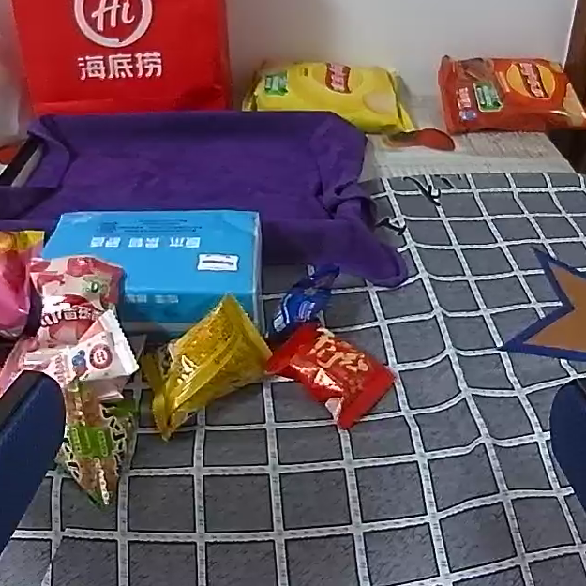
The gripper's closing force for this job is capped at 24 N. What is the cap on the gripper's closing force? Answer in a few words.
24 N
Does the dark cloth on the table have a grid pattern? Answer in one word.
Yes
I'd like the distance from the camera to the gold packet seen at 206,363. Give it in cm. A rough figure will do.
33
How wide should I open the fingers to get around the red packet seen at 333,368? Give it in cm. A rough figure will do.
4
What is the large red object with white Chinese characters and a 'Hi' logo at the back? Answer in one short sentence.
It looks like a red shopping bag.
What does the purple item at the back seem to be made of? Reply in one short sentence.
It seems to be made of soft fabric.
